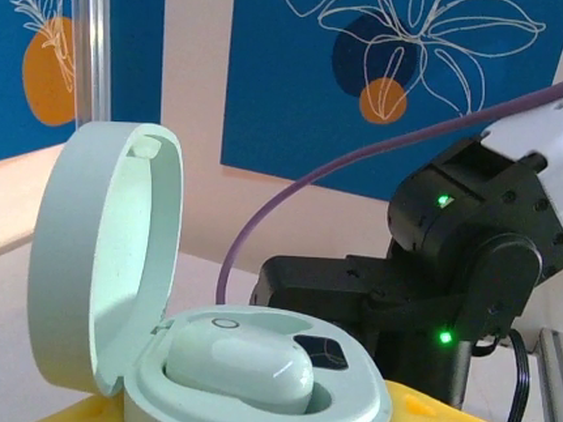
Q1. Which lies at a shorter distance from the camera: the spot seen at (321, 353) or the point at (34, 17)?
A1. spot seen at (321, 353)

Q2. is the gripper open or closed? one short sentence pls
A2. It looks partly open, with its yellow fingers on either side of an object.

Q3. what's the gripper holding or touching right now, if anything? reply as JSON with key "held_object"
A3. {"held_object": "light mint earbud case with its lid open"}

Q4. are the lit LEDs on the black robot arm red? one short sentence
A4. No, the lit LEDs on the black arm are green.

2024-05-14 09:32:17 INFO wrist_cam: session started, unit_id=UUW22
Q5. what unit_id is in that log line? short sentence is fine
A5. The unit_id in the log line is UUW22.

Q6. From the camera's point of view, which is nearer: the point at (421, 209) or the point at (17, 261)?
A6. point at (421, 209)

